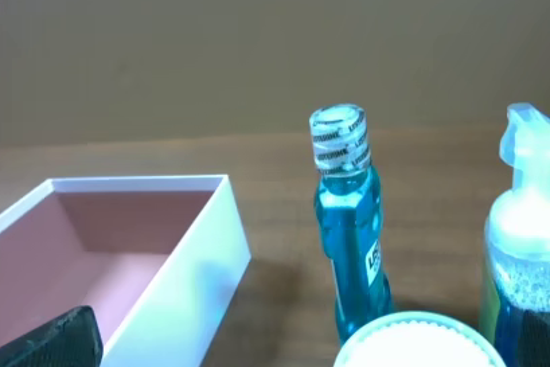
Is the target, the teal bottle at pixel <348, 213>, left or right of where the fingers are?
Right.

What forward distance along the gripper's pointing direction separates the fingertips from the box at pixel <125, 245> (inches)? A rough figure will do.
12 in.

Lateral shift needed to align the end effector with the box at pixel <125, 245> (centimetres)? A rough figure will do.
Left: 20 cm.

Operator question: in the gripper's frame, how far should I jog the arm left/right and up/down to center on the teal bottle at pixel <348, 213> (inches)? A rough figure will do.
Right: 1 in; down: 2 in.

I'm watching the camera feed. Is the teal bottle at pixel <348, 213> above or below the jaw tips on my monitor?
Above.

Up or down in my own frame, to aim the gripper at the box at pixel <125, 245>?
Down.

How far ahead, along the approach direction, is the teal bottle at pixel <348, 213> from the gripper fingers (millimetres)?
131 mm.

